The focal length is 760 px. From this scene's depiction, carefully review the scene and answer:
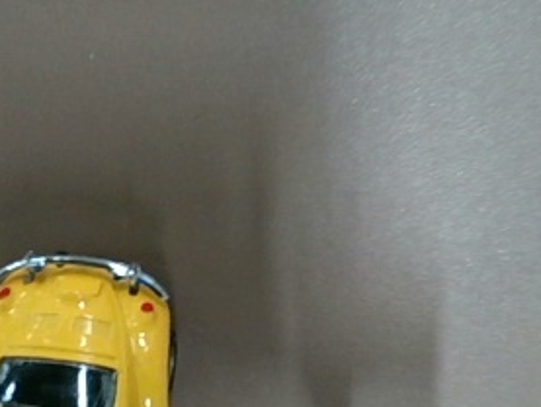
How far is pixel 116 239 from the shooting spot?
18.1 cm

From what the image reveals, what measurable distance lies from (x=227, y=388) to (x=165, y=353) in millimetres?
29

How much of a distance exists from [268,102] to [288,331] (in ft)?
0.180

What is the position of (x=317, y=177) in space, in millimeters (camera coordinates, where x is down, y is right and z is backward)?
(-6, 11, -178)

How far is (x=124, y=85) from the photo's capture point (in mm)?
175

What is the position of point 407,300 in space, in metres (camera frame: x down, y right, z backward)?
(0.023, 0.032, -0.183)

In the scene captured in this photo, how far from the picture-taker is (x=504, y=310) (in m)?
0.183

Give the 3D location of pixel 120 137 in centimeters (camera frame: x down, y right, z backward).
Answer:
(-1.5, -3.6, -17.7)

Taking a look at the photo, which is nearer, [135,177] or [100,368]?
[100,368]

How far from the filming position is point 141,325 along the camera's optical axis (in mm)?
160

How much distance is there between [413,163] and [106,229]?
7.4cm

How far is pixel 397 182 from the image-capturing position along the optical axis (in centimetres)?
17.9

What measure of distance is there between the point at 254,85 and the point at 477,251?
0.213ft

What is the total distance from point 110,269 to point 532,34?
0.356ft

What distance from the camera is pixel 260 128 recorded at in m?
0.177

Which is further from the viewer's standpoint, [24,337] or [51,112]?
[51,112]

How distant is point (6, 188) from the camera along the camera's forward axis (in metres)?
0.179

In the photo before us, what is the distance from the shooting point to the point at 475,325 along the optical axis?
184 mm

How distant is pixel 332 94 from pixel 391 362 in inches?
2.59

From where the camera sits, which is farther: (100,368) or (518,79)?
(518,79)

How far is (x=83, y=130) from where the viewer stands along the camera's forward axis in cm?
17.6
